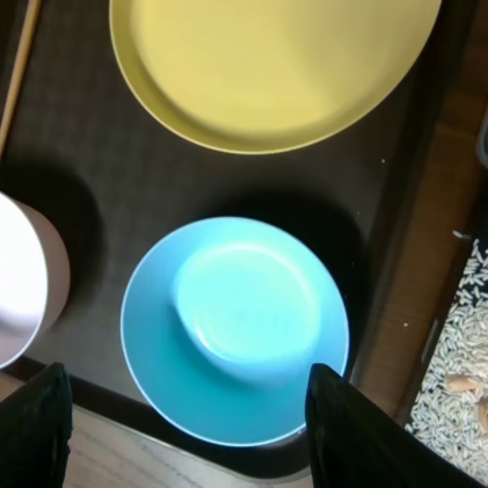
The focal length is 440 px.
(1) Would the light-blue bowl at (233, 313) remain out ahead of the end effector after it moves 7 cm forward? Answer in JSON.
Solution: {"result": true}
(2) Distance the end effector must still advance to draw even with the black tray at (115, 178), in centimetres? Answer in JSON.
Solution: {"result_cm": 21}
(3) How far is the black tray at (115, 178) laterally from where the fingertips are, in centimetres? Answer in JSON. Count right as positive.
Solution: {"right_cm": -5}
(4) Is the light-blue bowl leftwards compared to the claw? Answer in JSON.
Solution: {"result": false}
